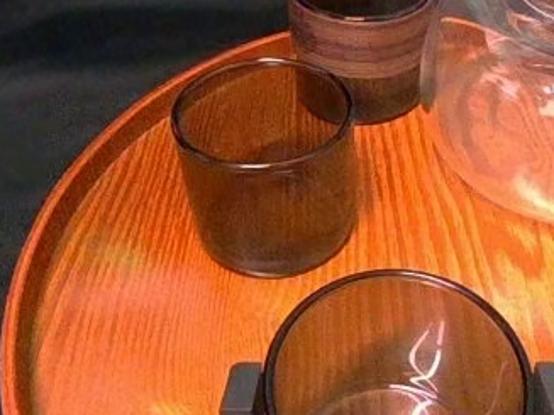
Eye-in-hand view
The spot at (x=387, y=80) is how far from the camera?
approx. 309 millimetres

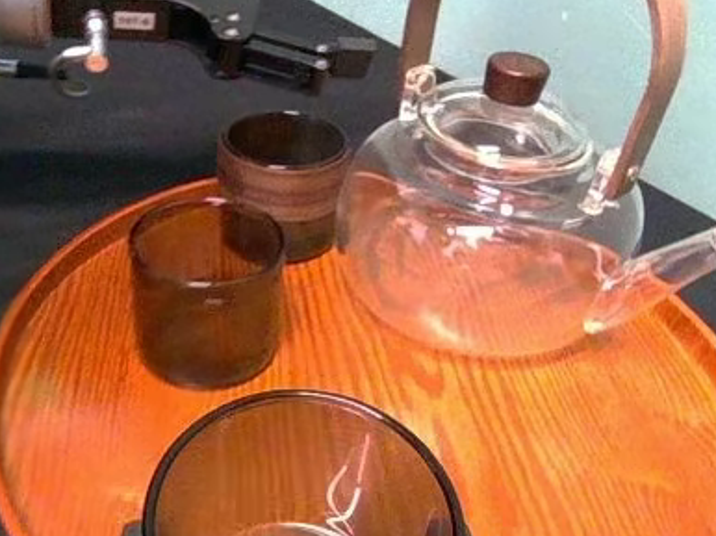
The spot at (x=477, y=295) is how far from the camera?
approx. 329 millimetres

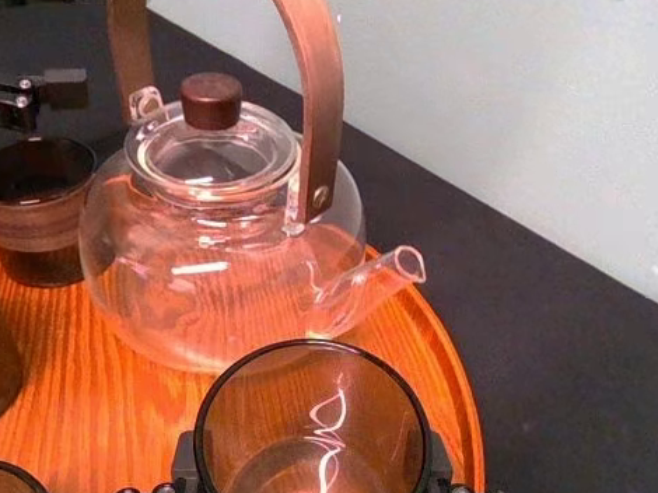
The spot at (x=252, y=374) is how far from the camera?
approx. 180 millimetres

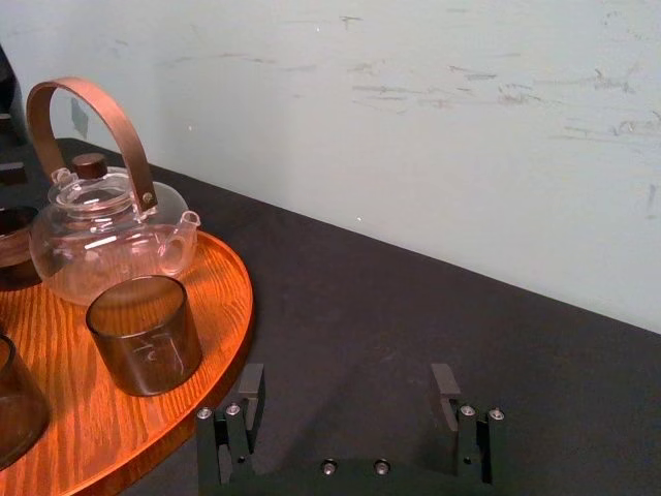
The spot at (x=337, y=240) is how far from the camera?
approx. 470 millimetres

